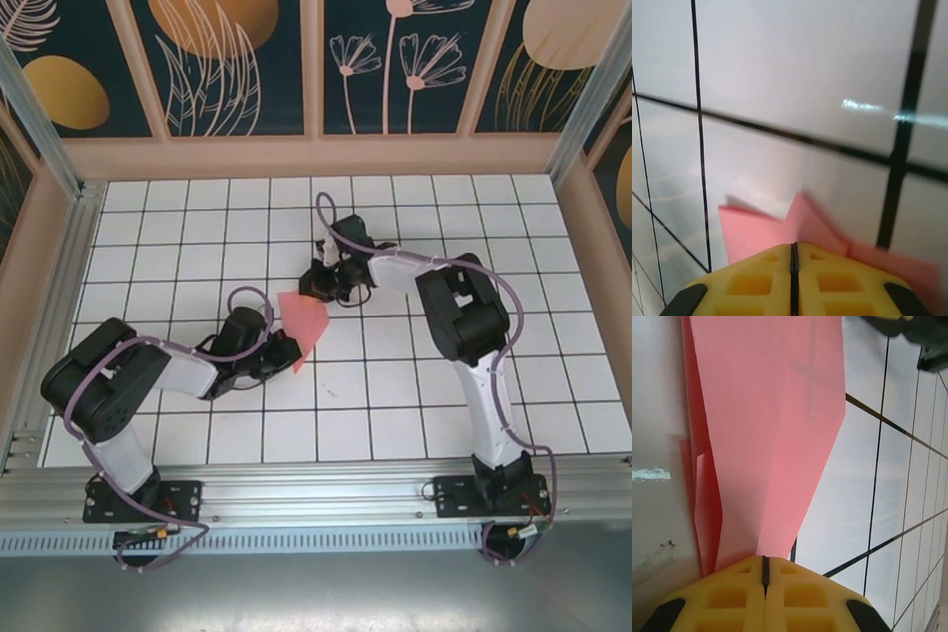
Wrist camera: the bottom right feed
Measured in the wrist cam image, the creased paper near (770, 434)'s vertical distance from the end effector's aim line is 0.042 m up.
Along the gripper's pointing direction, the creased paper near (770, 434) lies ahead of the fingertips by 0.026 m.
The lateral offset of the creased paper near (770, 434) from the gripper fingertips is 0.002 m to the right.
